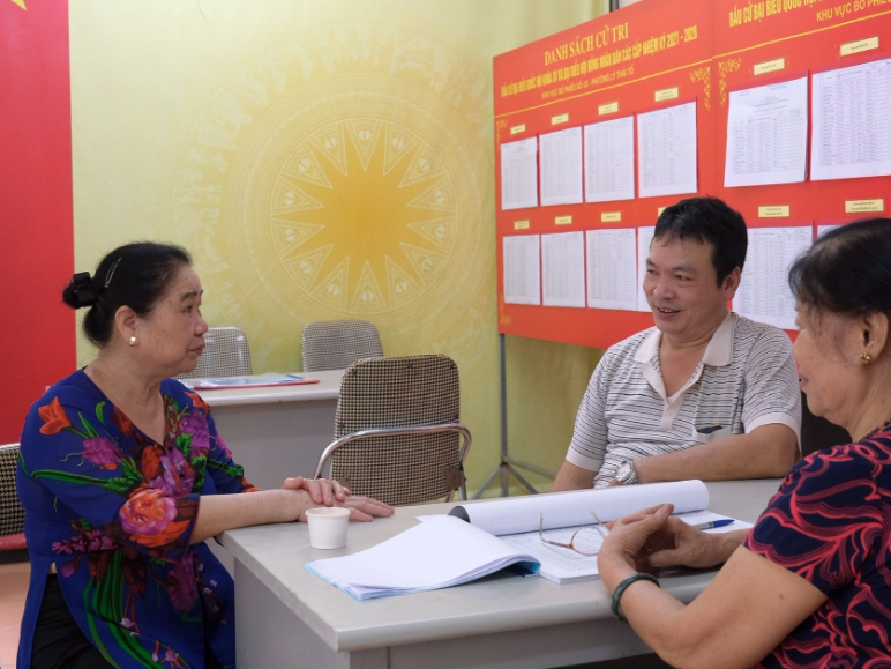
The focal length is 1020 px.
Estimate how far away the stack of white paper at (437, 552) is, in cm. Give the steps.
Edges: (305, 566), (539, 563)
Actual size across the view: about 34.2 cm
Apparent size = sqrt((539 - 305)^2 + (566 - 563)^2) = 234 px
Depth = focal length * actual size / apparent size = 1020 * 34.2 / 234 = 149.1 cm
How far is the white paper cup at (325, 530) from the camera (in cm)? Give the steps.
Edges: (305, 513), (349, 513)
Actual size across the view: about 7.2 cm
Apparent size = 349 - 305 = 44 px
Depth = focal length * actual size / apparent size = 1020 * 7.2 / 44 = 166.9 cm
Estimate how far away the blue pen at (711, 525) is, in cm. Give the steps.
Edges: (696, 528), (734, 520)
Actual size across the view: about 6.7 cm
Apparent size = sqrt((734 - 696)^2 + (528 - 520)^2) = 39 px
Depth = focal length * actual size / apparent size = 1020 * 6.7 / 39 = 175.2 cm
